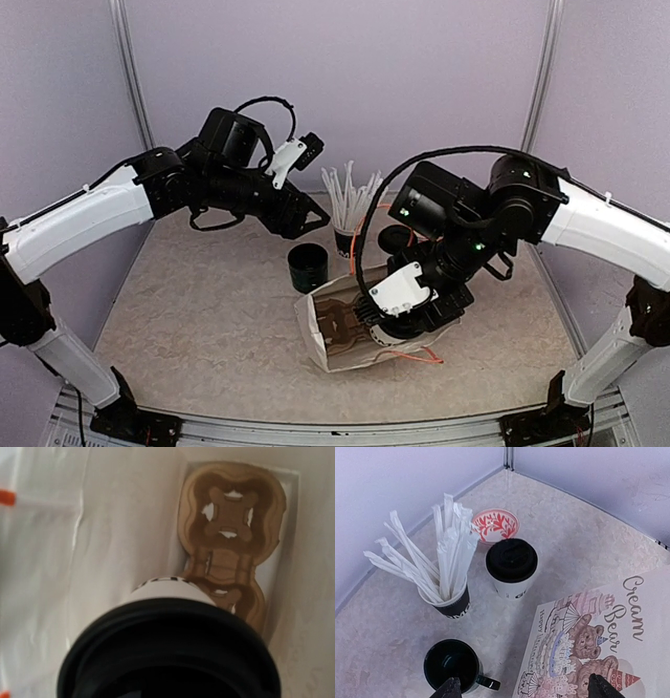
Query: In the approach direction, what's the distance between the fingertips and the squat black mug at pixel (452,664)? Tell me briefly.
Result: 18.8cm from the fingertips.
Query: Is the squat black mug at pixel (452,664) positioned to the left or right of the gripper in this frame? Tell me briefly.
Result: Left for the squat black mug at pixel (452,664).
